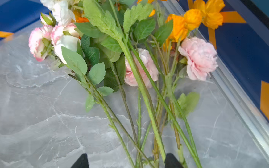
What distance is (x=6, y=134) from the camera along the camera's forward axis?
26.1cm

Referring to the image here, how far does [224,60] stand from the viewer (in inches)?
11.79

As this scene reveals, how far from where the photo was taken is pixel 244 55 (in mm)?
251

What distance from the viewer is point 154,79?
0.230 meters

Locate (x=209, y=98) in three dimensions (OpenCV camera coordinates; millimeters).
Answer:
(136, 25, 242)

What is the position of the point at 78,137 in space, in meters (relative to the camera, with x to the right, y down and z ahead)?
(-0.112, 0.099, 0.245)

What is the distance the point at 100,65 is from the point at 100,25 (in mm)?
66

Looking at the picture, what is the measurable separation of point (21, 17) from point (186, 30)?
17.24 inches

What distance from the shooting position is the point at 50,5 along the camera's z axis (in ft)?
0.750

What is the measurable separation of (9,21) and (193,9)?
46.8cm

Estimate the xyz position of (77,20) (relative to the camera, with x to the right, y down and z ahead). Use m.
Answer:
(-0.111, -0.115, 0.244)

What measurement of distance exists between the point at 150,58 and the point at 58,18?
0.186 metres

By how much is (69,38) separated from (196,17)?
0.225 meters

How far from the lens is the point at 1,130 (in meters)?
0.265

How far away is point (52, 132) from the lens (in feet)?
0.828

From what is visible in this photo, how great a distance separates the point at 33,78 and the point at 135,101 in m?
0.253

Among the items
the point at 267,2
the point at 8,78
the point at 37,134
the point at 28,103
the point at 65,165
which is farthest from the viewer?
the point at 8,78

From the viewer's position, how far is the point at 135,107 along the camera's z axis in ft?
0.819

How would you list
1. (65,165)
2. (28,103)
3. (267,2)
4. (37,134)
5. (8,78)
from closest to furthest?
(267,2)
(65,165)
(37,134)
(28,103)
(8,78)

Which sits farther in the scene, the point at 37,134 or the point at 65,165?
the point at 37,134

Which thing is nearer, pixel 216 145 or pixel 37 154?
pixel 216 145

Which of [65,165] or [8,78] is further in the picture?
[8,78]

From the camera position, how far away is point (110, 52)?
0.243 meters
